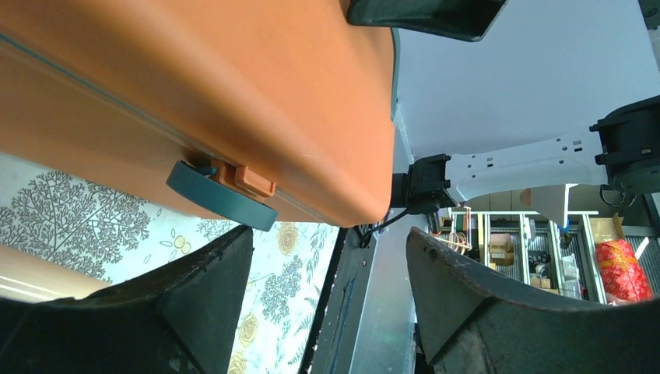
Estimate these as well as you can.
The spot at [192, 224] — depth?
=> ~265 millimeters.
Determine whether the spot at [289, 206] or the spot at [201, 305] is closer to the camera.
=> The spot at [201, 305].
Looking at this photo, what's the depth of the spot at [311, 104]?
=> ~125 millimeters.
which is nearer, the spot at [607, 139] or the spot at [371, 75]
=> The spot at [371, 75].
Tell me the distance from the viewpoint to the spot at [349, 258].
=> ~532 millimeters.
distance the spot at [607, 139] and the spot at [289, 206]
=> ~444 millimeters.
